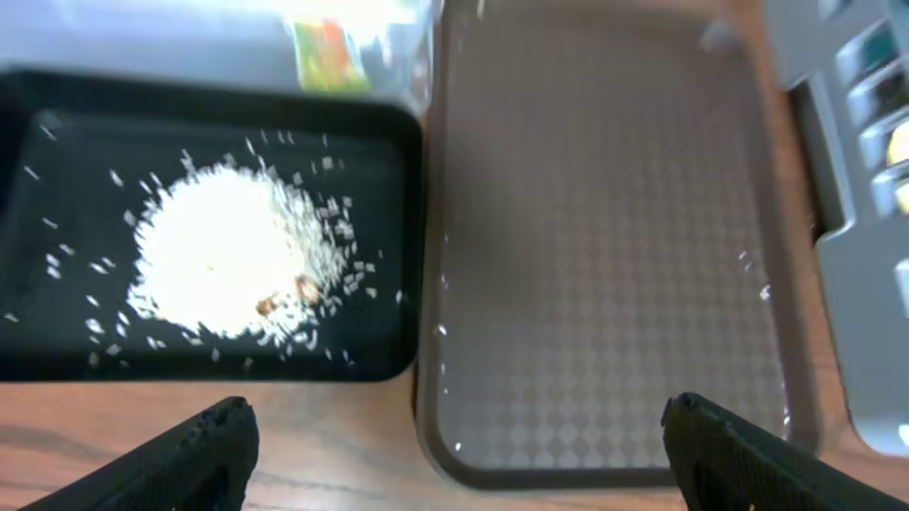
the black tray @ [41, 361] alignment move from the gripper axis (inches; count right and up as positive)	-9.7, -4.0
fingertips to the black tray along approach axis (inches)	5.7
